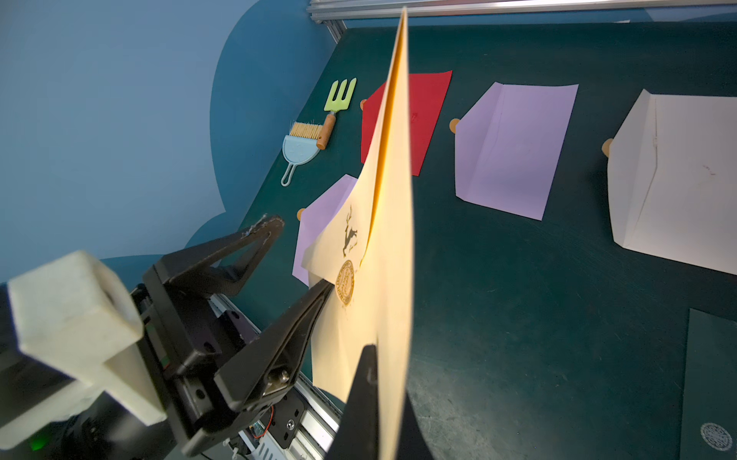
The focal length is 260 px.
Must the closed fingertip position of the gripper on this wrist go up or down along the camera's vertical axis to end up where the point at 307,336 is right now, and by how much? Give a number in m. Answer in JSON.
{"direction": "down", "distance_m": 0.024}

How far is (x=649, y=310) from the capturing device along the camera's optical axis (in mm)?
303

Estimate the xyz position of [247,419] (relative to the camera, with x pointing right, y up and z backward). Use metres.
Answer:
(-0.071, -0.111, -0.150)

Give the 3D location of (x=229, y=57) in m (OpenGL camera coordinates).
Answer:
(-0.291, 0.305, -0.538)

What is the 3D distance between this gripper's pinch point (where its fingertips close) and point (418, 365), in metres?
0.335

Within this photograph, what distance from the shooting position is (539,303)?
34.7cm

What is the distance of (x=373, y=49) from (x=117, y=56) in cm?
50.1

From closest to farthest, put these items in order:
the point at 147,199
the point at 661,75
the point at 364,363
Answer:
the point at 364,363 < the point at 661,75 < the point at 147,199

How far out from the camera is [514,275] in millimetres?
368

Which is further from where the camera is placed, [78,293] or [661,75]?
[661,75]

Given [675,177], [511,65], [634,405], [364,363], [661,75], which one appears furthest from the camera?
[511,65]

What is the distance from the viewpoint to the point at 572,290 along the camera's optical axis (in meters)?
0.337

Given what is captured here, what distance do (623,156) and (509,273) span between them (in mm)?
205

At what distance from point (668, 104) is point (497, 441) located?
482 millimetres

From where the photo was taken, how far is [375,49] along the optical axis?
64.5 centimetres

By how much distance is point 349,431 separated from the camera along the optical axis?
0.061m

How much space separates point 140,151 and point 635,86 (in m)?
0.827

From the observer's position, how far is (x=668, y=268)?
0.307 m

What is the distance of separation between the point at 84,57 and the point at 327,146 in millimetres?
404

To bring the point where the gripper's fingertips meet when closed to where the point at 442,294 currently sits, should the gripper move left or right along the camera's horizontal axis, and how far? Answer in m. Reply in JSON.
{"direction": "right", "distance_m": 0.113}

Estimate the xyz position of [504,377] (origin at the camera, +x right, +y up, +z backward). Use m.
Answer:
(0.177, -0.197, -0.337)

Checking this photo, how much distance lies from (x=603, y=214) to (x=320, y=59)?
0.690m

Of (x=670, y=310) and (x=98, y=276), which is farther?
(x=670, y=310)

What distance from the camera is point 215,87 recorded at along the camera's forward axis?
0.537m

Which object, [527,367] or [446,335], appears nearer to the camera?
[527,367]

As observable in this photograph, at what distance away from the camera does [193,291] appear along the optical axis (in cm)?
17.3

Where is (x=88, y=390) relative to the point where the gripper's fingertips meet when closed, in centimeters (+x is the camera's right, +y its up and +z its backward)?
(-11.8, -1.9, -1.4)
